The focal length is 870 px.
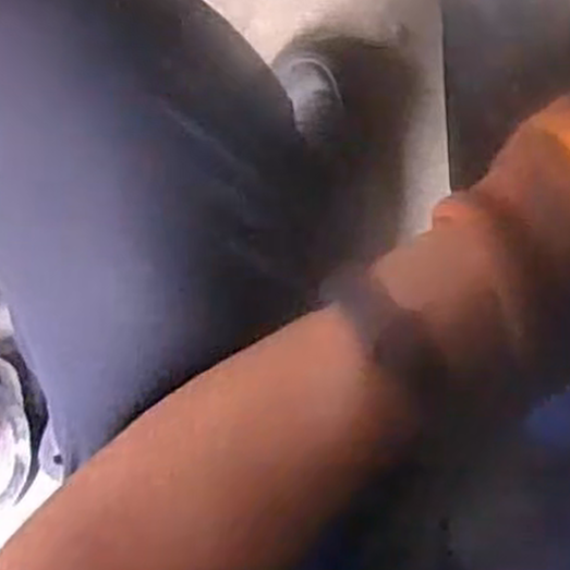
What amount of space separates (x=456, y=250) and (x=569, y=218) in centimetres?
4.2

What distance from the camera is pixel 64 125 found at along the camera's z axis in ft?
1.105

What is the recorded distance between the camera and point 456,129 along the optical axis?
17.48 inches

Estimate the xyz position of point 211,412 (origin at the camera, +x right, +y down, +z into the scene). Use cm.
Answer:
(-2.4, 4.3, 31.3)

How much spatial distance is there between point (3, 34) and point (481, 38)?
0.237 metres

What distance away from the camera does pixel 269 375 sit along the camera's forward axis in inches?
12.49

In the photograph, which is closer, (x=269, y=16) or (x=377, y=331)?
(x=377, y=331)

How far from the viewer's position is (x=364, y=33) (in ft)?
2.466

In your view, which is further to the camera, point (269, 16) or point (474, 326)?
point (269, 16)

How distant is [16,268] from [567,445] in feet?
0.700

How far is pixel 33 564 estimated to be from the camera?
0.298 metres

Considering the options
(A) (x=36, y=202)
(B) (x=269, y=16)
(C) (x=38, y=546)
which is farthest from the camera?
(B) (x=269, y=16)

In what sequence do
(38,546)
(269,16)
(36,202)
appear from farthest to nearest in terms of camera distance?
(269,16)
(36,202)
(38,546)

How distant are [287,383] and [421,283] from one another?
0.191 ft

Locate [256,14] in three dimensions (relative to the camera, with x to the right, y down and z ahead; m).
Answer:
(-0.026, -0.242, 0.771)

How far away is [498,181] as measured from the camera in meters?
0.313

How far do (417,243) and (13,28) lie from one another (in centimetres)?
16.5

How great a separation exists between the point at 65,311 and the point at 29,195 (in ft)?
0.155

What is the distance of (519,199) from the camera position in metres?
0.307

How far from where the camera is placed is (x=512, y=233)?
1.002 ft

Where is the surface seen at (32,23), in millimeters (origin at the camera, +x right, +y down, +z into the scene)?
(-92, -96, 324)

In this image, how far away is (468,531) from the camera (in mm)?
281
